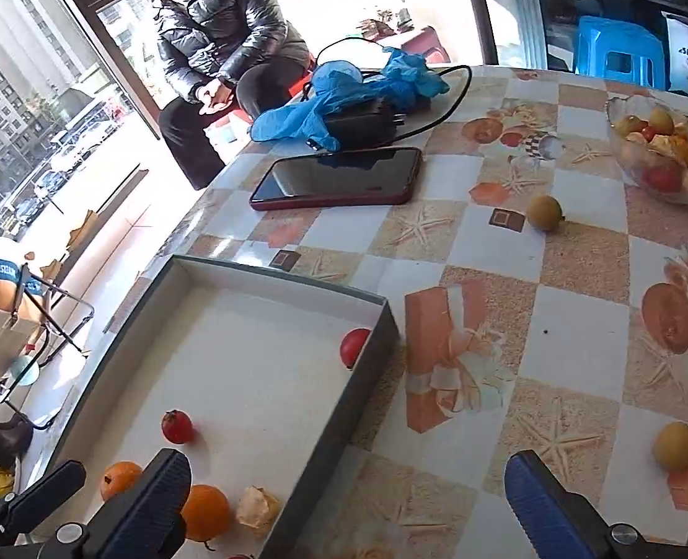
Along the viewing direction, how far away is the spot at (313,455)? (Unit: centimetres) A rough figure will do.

17 cm

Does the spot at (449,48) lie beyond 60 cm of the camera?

yep

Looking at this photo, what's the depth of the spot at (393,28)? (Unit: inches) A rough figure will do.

38 in

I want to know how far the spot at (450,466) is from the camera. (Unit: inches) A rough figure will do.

7 in

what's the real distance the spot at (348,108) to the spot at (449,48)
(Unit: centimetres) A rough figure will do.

105 cm

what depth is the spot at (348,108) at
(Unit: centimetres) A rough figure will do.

37 cm

